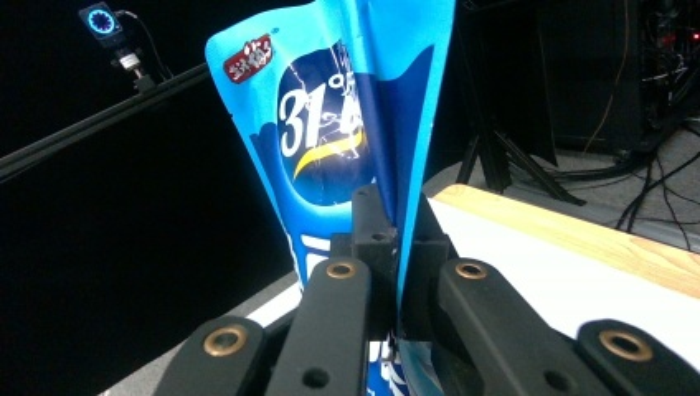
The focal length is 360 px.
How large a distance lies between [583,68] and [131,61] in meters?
1.46

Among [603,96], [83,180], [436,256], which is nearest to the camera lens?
[436,256]

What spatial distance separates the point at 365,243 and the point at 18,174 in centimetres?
122.6

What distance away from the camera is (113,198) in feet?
3.44

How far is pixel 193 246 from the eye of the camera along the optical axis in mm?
1202

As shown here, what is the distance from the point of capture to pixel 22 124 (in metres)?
0.93

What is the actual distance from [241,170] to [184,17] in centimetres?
47.2

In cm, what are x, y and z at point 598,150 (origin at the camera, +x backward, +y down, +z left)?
(-148.4, -20.0, -104.3)

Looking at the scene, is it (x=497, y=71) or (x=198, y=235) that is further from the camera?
(x=497, y=71)

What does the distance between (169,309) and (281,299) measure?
855 mm

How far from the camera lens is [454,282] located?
7.0 centimetres

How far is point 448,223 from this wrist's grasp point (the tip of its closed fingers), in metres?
0.49

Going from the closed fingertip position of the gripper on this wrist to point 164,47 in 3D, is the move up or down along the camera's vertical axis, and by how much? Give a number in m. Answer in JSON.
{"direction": "up", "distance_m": 0.437}

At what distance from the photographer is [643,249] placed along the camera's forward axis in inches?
16.67

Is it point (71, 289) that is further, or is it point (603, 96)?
point (603, 96)

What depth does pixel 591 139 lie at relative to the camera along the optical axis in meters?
1.43

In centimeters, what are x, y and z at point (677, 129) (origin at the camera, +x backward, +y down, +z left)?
(-151.7, -29.6, -140.3)

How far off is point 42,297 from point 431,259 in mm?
1374

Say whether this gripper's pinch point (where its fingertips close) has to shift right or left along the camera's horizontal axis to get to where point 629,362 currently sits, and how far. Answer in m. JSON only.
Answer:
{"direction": "right", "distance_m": 0.032}

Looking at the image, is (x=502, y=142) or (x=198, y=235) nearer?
(x=198, y=235)

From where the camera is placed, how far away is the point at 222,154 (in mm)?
1142

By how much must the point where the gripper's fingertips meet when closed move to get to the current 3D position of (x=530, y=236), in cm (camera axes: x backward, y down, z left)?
(-37.2, 4.3, -23.8)

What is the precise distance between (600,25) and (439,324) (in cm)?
147.8

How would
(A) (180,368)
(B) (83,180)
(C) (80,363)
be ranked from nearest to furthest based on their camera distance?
(A) (180,368) < (B) (83,180) < (C) (80,363)

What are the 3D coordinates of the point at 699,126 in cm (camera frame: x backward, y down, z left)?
(-147.3, -30.0, -144.8)

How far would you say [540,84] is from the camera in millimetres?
1333

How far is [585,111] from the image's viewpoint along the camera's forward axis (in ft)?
4.49
